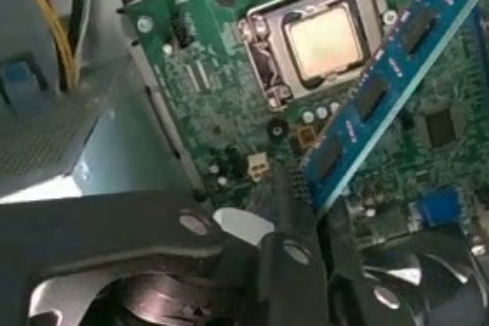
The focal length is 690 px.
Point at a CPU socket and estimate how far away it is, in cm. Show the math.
Pixel: (312, 40)
Opposite edges: (253, 62), (378, 17)
Apparent size = sqrt((378 - 253)^2 + (62 - 17)^2) = 133 px
Real size ≈ 6.5 cm
Depth = focal length * real size / apparent size = 690 * 6.5 / 133 = 33.7 cm
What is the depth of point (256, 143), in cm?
37.6
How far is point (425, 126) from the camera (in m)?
0.371
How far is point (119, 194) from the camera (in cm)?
11.5
